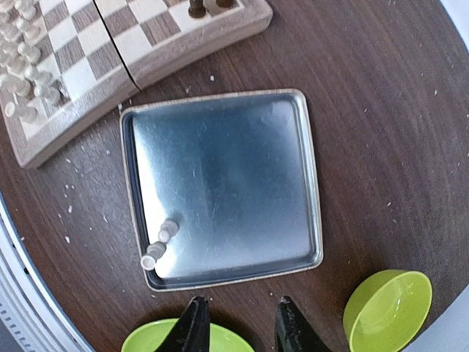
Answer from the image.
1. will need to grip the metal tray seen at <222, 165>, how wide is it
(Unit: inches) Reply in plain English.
Measured across, the metal tray seen at <222, 165> comes to 6.9in.
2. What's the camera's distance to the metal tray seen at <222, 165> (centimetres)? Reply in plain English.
From the lens, the metal tray seen at <222, 165> is about 22.1cm away.
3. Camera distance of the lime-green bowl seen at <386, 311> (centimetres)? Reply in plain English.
The estimated depth of the lime-green bowl seen at <386, 311> from the camera is 23.2cm.
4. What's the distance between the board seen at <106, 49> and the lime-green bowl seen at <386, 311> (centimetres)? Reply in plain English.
The direct distance between the board seen at <106, 49> and the lime-green bowl seen at <386, 311> works out to 40.9cm.
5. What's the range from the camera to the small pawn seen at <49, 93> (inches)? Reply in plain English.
Measured from the camera, the small pawn seen at <49, 93> is 6.5in away.
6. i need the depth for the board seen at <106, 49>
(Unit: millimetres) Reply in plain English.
From the viewpoint of this photo, the board seen at <106, 49> is 183mm away.
